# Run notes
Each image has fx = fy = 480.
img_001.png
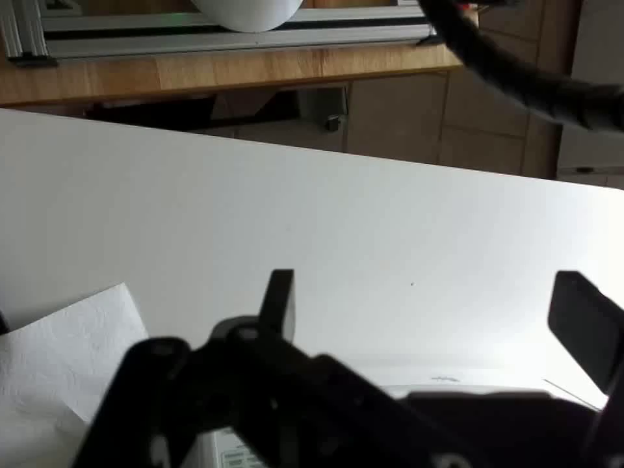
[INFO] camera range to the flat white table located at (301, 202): 67 centimeters
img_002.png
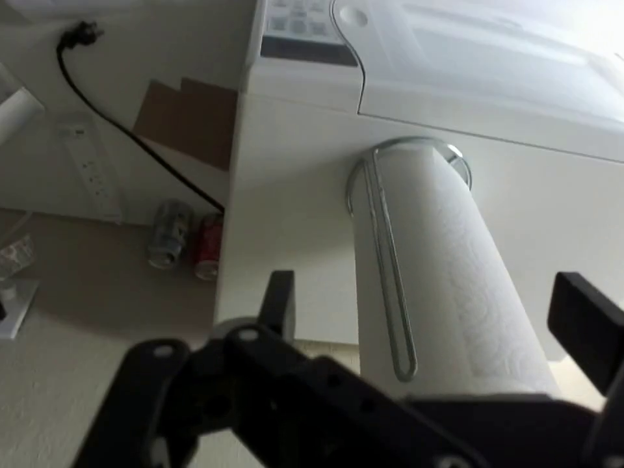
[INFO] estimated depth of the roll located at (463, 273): 30 centimeters
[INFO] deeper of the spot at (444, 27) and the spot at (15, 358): the spot at (15, 358)
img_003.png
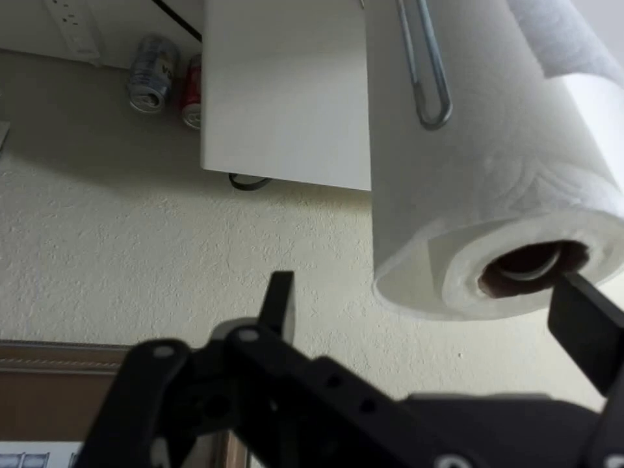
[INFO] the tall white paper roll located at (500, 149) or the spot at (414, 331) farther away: the spot at (414, 331)
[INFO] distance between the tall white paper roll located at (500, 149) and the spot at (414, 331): 51 centimeters
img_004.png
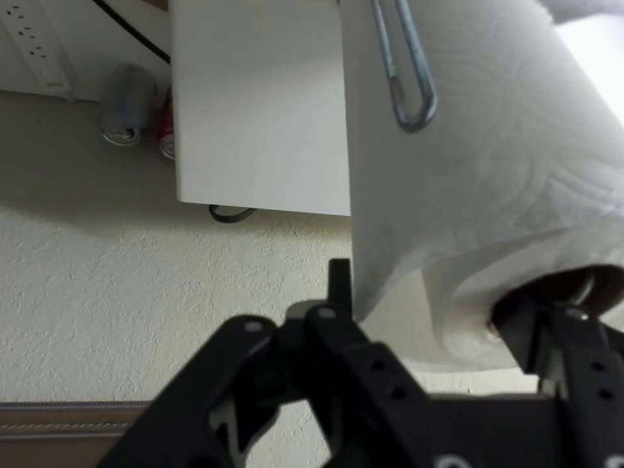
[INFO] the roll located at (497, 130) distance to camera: 13 centimeters
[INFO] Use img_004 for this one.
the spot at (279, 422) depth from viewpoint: 52 centimeters
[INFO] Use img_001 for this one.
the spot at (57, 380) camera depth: 64 centimeters
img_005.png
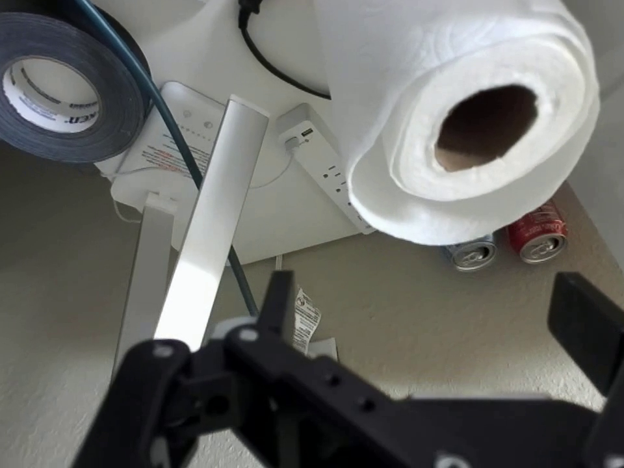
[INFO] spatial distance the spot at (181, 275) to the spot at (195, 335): 4 centimeters
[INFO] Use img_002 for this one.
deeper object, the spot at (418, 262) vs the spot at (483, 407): the spot at (418, 262)
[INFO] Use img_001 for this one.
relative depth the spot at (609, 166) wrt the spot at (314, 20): 91 centimeters
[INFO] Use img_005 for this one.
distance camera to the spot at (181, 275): 34 centimeters
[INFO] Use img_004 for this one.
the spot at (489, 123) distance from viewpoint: 13 centimeters
